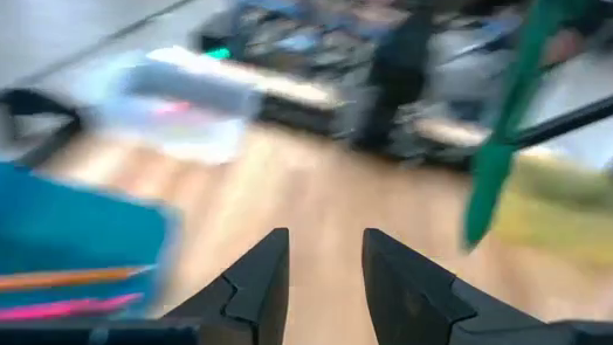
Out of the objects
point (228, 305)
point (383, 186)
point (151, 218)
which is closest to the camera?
point (228, 305)

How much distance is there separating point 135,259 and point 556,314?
416mm

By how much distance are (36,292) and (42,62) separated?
2.53 m

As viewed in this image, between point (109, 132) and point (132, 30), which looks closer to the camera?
point (109, 132)

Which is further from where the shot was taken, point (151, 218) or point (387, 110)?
point (387, 110)

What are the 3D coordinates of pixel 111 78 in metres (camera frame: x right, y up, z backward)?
(-0.236, 0.113, -0.454)

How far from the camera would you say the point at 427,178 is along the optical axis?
54.4 cm

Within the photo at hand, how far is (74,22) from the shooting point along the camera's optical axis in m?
2.78

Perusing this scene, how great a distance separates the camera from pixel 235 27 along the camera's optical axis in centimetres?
157.6

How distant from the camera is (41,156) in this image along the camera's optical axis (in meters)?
0.40

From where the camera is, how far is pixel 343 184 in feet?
1.60

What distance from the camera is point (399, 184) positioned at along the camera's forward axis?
51.7cm

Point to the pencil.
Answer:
[511,109]

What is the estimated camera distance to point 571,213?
1.465ft

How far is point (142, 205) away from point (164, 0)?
3.91 metres

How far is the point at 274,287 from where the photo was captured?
73 millimetres

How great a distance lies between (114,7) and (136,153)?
11.116 feet

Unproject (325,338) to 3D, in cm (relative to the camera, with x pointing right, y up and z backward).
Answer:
(1.6, -13.7, -30.8)
